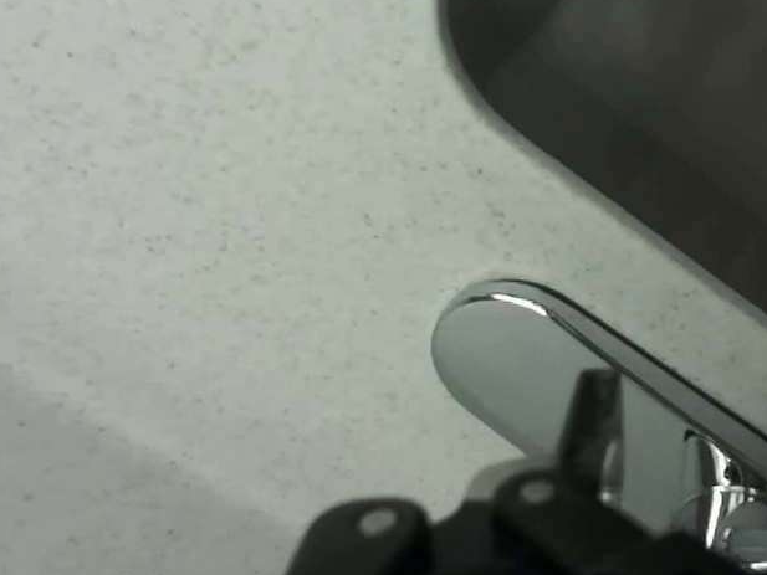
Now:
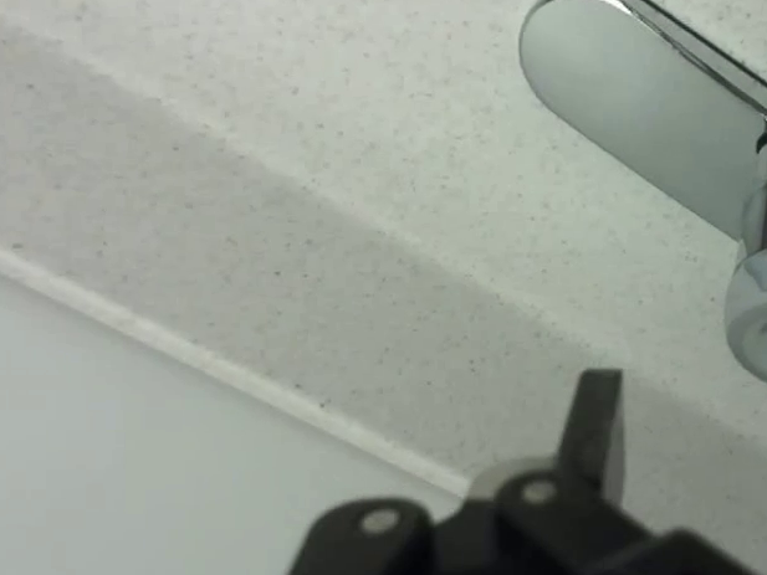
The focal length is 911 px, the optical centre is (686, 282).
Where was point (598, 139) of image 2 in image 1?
[513, 438]
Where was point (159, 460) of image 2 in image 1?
out of view
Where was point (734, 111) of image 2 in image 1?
[663, 420]
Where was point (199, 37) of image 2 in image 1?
[66, 305]
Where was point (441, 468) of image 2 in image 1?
out of view
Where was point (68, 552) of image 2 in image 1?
out of view
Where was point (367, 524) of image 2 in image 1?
on the gripper
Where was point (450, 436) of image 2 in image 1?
out of view
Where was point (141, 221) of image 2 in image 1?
out of view
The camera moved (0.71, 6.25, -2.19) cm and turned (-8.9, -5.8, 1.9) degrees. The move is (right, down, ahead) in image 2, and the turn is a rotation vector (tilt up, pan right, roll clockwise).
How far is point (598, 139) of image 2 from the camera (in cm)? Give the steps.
In image 1: (513, 438)
Lens distortion: small
Corrected for the turn = (513, 438) rotated by (8.9, 5.8, -1.9) degrees = (612, 298)
Shift in y = 298 - 139 = 159 px
Pixels from centre = 298 - 282 = 16 px
Depth = (focal length * move down - pixels from centre * move ahead) / shift = (911 * 6.25 - 16 * (-2.19)) / 159 = (5693.75 - (-35.04)) / 159 = 5728.79 / 159 = 36.0 cm
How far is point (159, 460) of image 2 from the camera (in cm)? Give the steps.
In image 1: out of view, so can't triangulate
Estimated depth ≈ 32.5 cm
